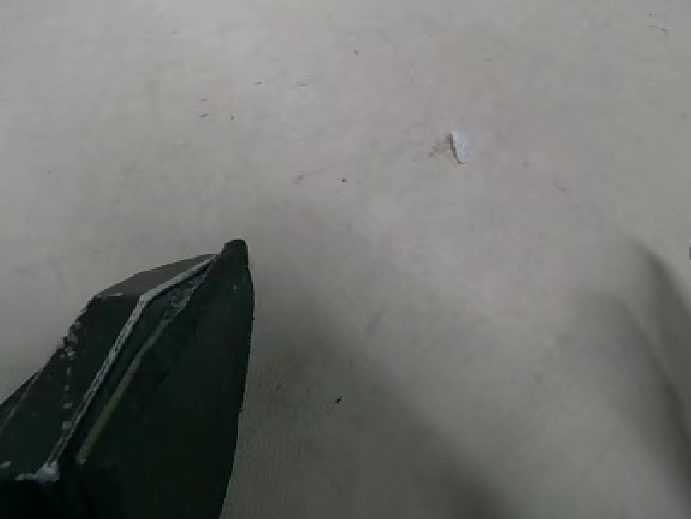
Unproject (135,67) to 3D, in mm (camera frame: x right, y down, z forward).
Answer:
(-42, -39, 138)

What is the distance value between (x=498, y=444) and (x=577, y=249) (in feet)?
0.13

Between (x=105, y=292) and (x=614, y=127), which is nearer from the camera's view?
(x=105, y=292)

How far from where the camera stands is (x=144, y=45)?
0.14 meters

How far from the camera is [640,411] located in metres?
0.10

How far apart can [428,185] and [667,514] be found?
66mm

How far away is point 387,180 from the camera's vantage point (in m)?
0.12

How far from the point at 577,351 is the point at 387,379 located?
31mm

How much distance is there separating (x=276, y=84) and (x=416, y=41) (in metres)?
0.03

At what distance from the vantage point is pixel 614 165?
0.414 ft

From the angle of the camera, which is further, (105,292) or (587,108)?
(587,108)

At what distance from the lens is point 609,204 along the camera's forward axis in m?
0.12

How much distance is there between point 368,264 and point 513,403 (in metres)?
0.03

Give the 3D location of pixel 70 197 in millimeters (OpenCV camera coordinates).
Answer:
(-47, -11, 121)

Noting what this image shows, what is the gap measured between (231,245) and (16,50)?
0.08m

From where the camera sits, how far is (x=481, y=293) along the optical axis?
111 mm

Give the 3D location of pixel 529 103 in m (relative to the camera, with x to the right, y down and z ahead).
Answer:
(0.038, -0.032, 0.135)

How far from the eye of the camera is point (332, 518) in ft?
0.30

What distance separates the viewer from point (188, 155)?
126mm

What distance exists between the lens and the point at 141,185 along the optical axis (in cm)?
12.2

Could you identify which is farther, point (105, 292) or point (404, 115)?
point (404, 115)
